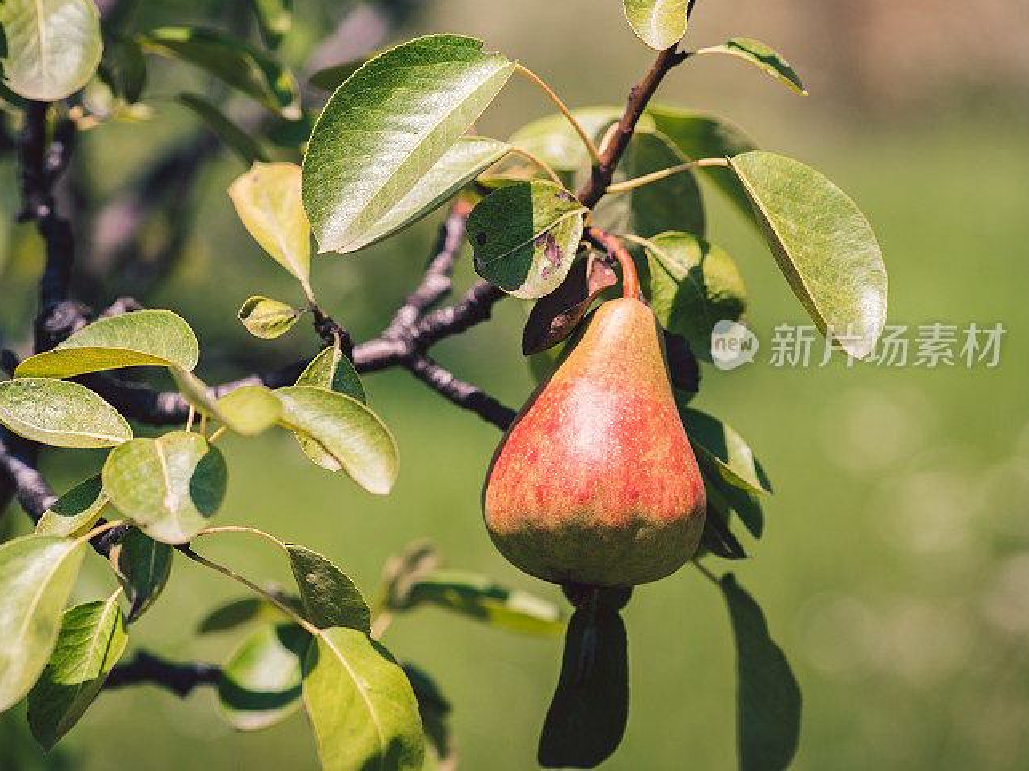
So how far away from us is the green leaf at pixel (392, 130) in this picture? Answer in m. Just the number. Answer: 0.483
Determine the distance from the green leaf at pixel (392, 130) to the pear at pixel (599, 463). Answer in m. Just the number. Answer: 0.110
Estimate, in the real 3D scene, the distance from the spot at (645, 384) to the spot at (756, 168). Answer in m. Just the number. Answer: 0.070
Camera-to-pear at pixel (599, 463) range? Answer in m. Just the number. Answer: 0.474
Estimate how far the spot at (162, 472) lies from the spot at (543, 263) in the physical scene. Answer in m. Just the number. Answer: 0.123
